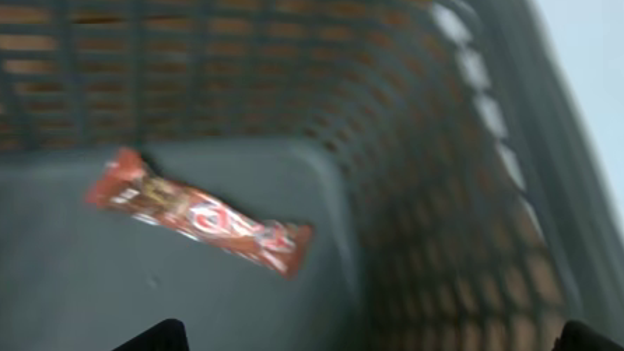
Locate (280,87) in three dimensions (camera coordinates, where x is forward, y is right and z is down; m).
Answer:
(0.361, -0.023, -0.068)

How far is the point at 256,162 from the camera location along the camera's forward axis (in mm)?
434

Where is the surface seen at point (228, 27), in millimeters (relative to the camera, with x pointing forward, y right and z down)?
(290, -50, -91)

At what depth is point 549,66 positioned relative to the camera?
0.838ft

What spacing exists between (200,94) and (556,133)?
247 mm

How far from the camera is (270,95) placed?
37.1 cm

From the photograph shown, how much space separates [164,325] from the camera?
0.305 feet

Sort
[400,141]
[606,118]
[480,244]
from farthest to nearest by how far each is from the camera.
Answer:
[606,118], [400,141], [480,244]

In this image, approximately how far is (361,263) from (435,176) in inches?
5.32

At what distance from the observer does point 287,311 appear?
1.319 ft

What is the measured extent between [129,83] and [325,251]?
0.219 meters

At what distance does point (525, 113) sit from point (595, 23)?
281 mm

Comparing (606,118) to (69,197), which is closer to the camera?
(69,197)

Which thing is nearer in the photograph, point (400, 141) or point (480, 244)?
point (480, 244)

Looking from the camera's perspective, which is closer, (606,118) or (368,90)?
(368,90)

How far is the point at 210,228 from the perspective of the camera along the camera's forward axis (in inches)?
15.70

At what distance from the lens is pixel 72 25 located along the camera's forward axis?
0.262m

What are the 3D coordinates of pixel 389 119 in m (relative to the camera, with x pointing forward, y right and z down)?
(0.375, 0.066, -0.046)

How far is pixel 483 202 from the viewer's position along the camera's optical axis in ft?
0.963

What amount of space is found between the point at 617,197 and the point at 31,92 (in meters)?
0.539

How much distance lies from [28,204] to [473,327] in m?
0.346

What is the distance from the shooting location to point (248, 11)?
0.281 meters

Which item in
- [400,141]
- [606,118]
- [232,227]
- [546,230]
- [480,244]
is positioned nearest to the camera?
[546,230]
